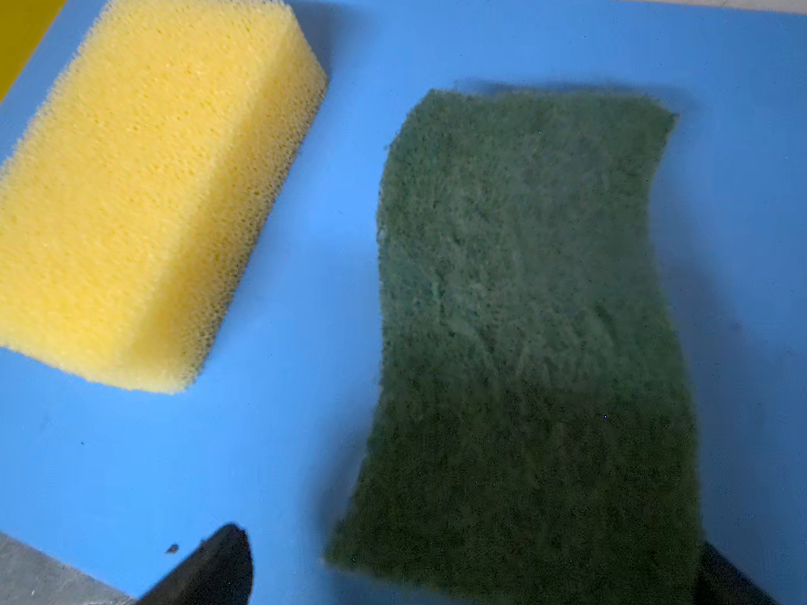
**For a student exercise: find the displacement, in the gripper frame, from the fingertips to the yellow sponge at (126, 186). Answer in a sentence.**
The three-part move needed to put the fingertips on the yellow sponge at (126, 186) is 8.7 centimeters to the left, 5.8 centimeters up and 5.9 centimeters forward.

